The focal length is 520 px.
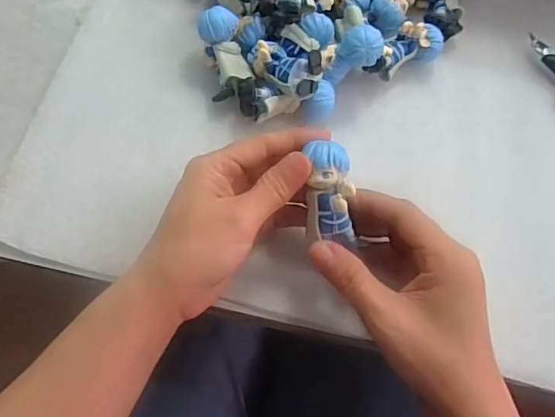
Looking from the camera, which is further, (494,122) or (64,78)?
(494,122)

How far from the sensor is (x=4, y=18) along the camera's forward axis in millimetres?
349

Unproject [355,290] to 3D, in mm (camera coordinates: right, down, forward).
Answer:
(39, 40, 286)

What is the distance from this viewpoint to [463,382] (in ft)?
0.908

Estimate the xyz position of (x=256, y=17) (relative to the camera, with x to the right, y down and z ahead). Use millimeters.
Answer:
(-15, -137, 355)

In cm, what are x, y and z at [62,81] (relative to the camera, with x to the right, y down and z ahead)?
(-14.9, -8.8, 33.7)

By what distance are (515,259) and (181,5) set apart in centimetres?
29.5

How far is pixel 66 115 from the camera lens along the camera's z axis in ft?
1.083

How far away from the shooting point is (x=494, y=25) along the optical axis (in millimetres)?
418

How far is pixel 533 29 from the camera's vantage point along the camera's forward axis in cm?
42.5

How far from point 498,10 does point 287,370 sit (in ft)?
1.189

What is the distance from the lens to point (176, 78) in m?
0.359

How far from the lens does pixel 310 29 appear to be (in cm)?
36.3

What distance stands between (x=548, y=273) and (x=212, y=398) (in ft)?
0.870

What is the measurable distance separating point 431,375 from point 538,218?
159mm

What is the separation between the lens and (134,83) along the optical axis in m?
0.350

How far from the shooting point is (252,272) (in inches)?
12.82

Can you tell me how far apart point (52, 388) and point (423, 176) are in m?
0.263

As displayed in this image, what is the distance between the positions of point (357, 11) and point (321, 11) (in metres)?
0.026

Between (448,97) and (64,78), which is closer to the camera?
(64,78)

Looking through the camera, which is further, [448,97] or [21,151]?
[448,97]
